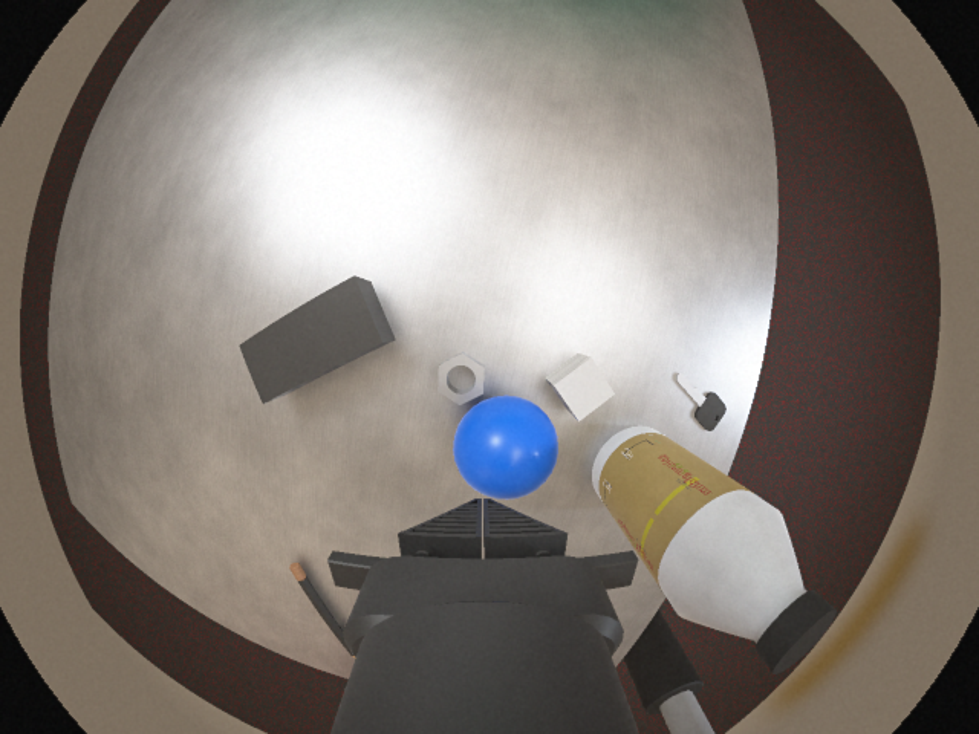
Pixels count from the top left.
gripper has to go right for the nut? (yes/no) Answer: no
fingertips—the block at (317, 338) distance? Give it in cm. Answer: approx. 12.2 cm
What translation of the gripper, in its own frame, lands the fingertips on the key? Give it in cm. Answer: right by 16.0 cm, up by 2.1 cm, forward by 7.4 cm
Which way should I jog the tool to line it up with the ball, left or right? Answer: right
Which side would I find the pencil on relative to my fingers, left or right? Answer: left
Would the jaws have to travel up or down in the wrist-cam image to be aimed directly at the cube at (580, 386)? Answer: up
Which direction and how far sideways to align the fingertips with the bottle? Give it in cm. Answer: right by 8.3 cm
The bottle — depth? Give it in cm. Answer: approx. 9.4 cm
